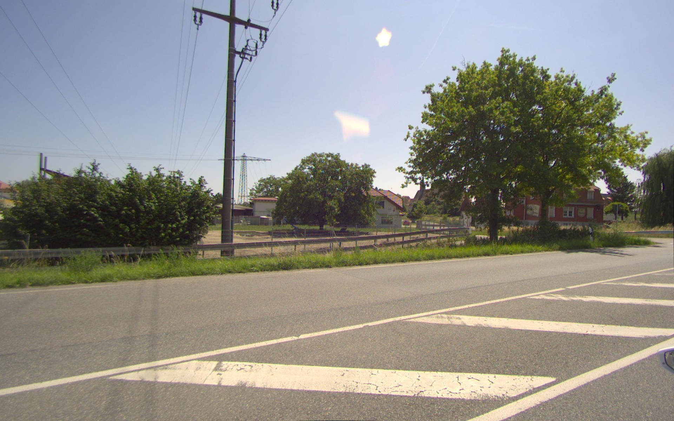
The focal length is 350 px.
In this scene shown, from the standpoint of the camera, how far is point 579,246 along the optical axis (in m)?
18.0

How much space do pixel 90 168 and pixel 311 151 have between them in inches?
1437

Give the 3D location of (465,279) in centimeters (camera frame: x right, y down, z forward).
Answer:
(307, 156, 843)

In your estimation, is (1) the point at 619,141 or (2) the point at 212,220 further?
(1) the point at 619,141

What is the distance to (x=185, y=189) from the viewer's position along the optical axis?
1732 cm

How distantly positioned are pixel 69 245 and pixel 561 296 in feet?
56.0

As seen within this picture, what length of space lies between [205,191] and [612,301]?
16646 mm

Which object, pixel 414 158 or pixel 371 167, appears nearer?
pixel 414 158

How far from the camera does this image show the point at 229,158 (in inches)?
729

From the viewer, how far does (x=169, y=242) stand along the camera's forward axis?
15.8 metres

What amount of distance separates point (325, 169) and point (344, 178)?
9.32 ft

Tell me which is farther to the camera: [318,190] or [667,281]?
[318,190]

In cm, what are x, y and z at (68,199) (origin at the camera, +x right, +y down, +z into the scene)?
(-1178, -58, 1502)

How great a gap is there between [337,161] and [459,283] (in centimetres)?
4164

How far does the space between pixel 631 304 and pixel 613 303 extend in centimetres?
27

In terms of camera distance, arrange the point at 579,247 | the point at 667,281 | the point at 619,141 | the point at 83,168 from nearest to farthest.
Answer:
the point at 667,281 < the point at 83,168 < the point at 579,247 < the point at 619,141

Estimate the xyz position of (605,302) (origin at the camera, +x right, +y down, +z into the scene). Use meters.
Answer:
(4.80, 1.55, 6.23)

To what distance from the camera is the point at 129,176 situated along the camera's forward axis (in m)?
15.2

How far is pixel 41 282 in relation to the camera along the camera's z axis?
6.61 meters

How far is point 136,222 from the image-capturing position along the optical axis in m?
15.0

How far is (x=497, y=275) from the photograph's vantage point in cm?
891

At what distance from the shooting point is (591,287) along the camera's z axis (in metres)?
7.53

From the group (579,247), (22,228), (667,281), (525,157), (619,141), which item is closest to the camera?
(667,281)
